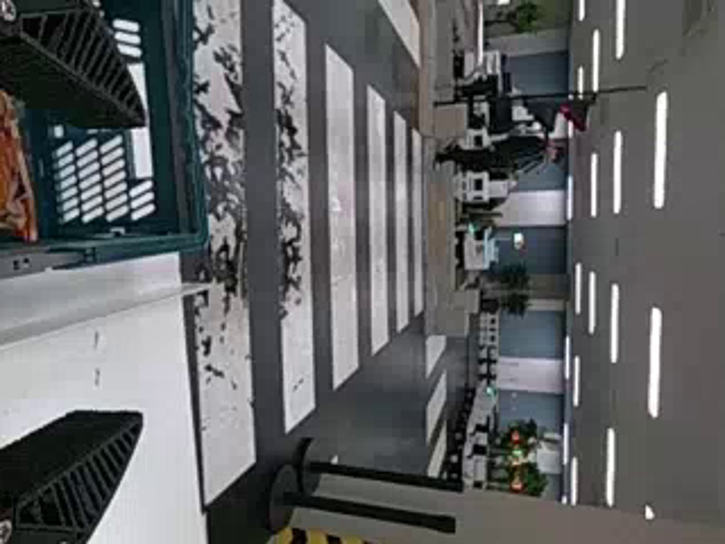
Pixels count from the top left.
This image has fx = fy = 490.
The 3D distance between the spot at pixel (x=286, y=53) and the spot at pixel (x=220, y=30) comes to 0.6 metres.
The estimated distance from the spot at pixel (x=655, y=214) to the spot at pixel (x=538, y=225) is 7.5 metres.
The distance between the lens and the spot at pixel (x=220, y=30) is 2.0 metres.
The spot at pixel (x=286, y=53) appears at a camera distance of 2.5 metres.
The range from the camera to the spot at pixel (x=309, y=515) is 2.6 metres.
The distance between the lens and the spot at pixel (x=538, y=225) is 13.2 metres.
